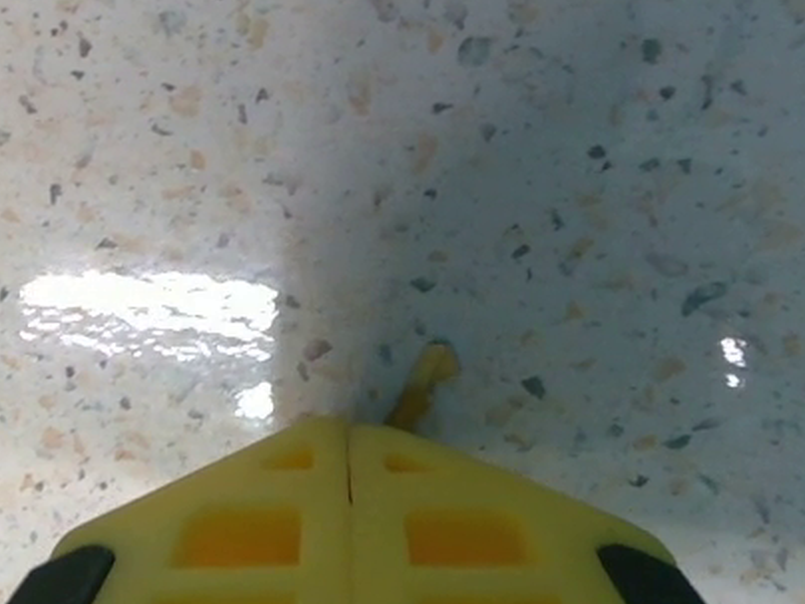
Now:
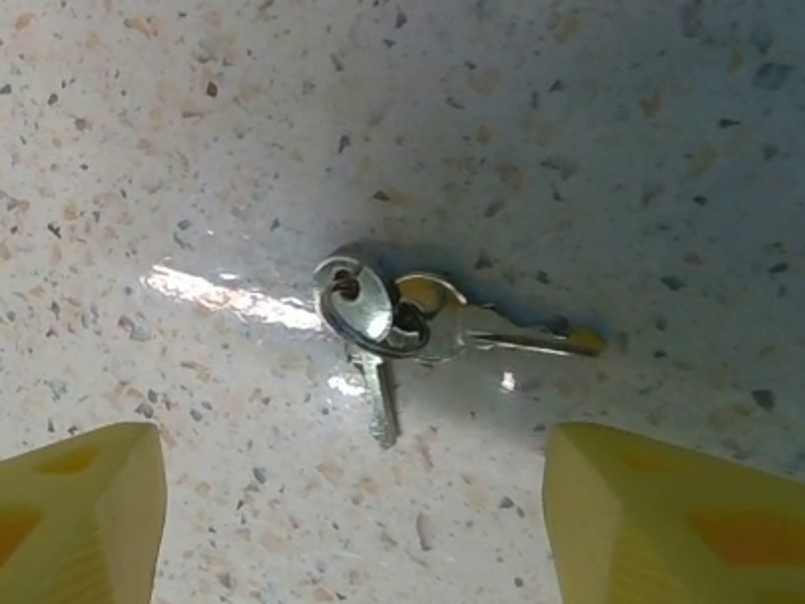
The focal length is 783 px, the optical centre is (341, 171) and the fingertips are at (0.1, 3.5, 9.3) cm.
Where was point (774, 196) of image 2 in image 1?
[501, 178]
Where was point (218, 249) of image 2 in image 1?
out of view
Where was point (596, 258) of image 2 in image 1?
[340, 272]
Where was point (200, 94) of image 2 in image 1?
out of view
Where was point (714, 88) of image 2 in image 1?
[420, 73]
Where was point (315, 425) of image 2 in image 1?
[98, 502]
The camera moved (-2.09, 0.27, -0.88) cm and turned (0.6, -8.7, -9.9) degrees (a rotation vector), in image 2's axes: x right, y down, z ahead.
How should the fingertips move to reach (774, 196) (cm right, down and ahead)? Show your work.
Same point in image 1: (501, 178)
Lens distortion: small
With the camera's turn undone = (501, 178) rotated by (-0.6, 8.7, 9.9) degrees = (625, 226)
Parallax in x = 625 − 774 = -149 px
Pixels from centre = 625 − 341 = 284 px
Depth = (focal length × move right − pixels from centre × move ahead) / parallax = (783 × (-2.09) − 284 × (-0.88)) / (-149) = (-1636.47 − (-249.92)) / (-149) = -1386.55 / (-149) = 9.3 cm
Right of the camera = (x − centre x) × depth / focal length = (774 − 341) × 9.3 / 783 = 5.1 cm
Down from the camera = (y − centre y) × depth / focal length = (196 − 171) × 9.3 / 783 = 0.3 cm
Offset = (right, down, depth) − fingertips = (5.1, 0.3, 9.3) − (0.1, 3.5, 9.3) = (5.0, -3.2, 0.0) cm
Between the fingers? no
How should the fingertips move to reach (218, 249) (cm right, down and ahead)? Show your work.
Same point in image 1: out of view, so can't triangulate
Depth by eye ≈ 12.1 cm
Right of the camera = (x − centre x) × depth / focal length = (218 − 341) × 12.1 / 783 = -1.9 cm
Down from the camera = (y − centre y) × depth / focal length = (249 − 171) × 12.1 / 783 = 1.2 cm
Offset = (right, down, depth) − fingertips = (-1.9, 1.2, 12.1) − (0.1, 3.5, 9.3) = (-2.0, -2.3, 2.8) cm
Between the fingers? no
